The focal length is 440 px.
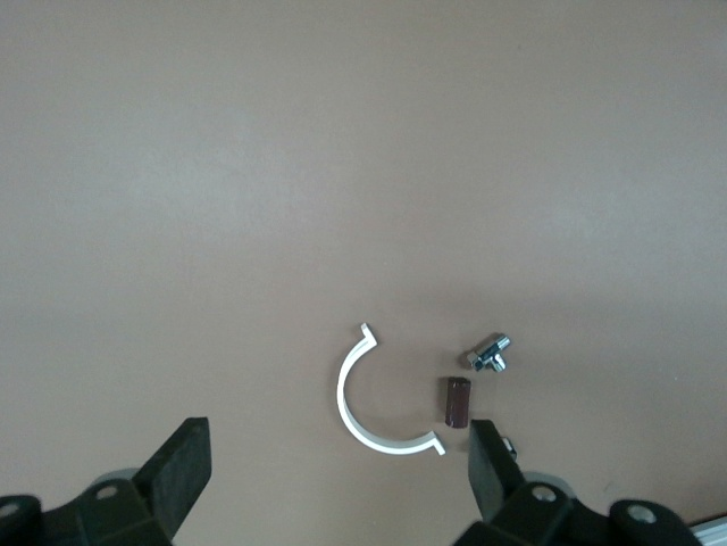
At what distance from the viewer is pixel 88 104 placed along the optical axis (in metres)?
0.55

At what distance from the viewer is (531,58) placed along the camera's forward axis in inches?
21.70

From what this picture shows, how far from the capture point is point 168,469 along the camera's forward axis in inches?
4.73

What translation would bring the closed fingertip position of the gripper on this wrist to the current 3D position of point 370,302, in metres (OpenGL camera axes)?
(0.015, 0.031, -0.413)

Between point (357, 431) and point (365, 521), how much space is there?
144 mm

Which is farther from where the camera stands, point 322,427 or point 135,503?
point 322,427

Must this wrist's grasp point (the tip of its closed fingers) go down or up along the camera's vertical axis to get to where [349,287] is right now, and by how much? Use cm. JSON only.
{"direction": "up", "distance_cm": 5.0}

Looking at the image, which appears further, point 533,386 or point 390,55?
point 533,386

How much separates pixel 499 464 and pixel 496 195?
1.618 feet

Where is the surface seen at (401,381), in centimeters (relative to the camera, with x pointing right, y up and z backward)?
(4.6, -13.8, -58.9)

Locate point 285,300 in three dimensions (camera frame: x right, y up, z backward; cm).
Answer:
(-10.6, -3.0, -57.5)

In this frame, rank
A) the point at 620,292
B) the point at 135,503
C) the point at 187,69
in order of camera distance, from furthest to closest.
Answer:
the point at 620,292 → the point at 187,69 → the point at 135,503

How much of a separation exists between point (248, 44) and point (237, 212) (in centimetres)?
20.7

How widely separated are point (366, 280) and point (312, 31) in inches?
12.50

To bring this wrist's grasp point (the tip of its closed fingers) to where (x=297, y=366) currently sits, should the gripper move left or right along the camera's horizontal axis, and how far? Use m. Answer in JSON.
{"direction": "left", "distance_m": 0.083}

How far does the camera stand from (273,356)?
58.2cm

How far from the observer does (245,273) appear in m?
0.57

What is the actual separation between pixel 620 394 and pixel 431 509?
30.4 centimetres

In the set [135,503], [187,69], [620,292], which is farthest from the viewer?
[620,292]

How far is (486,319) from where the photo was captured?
1.912 ft

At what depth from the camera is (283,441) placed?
594 mm

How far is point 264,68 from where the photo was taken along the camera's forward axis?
1.791 feet

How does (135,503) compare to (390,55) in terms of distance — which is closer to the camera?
(135,503)

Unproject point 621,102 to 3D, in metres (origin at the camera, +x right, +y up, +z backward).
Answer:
(0.326, 0.224, -0.559)

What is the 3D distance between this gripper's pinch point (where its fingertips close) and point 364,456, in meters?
0.47

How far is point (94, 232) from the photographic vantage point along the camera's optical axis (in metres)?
0.56

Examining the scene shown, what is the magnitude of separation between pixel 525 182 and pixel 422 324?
22.7cm
